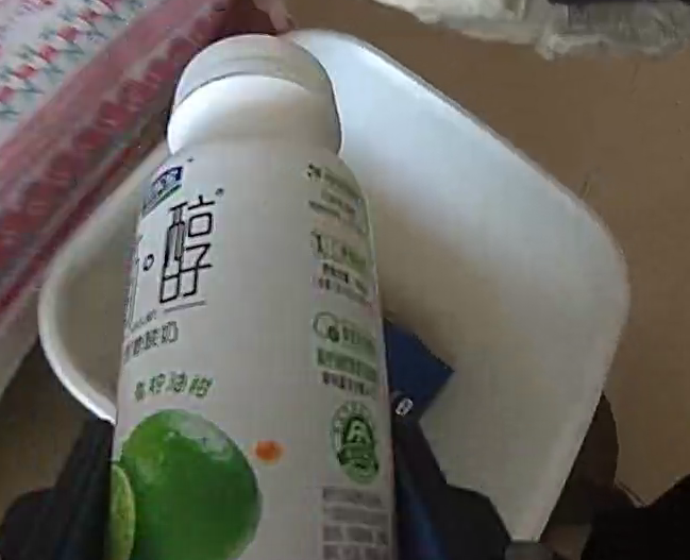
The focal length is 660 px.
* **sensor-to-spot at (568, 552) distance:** 16 inches
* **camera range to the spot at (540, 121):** 29 inches
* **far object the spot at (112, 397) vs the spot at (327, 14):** The spot at (327, 14)
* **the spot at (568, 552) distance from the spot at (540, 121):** 20 inches
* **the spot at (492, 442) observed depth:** 13 inches
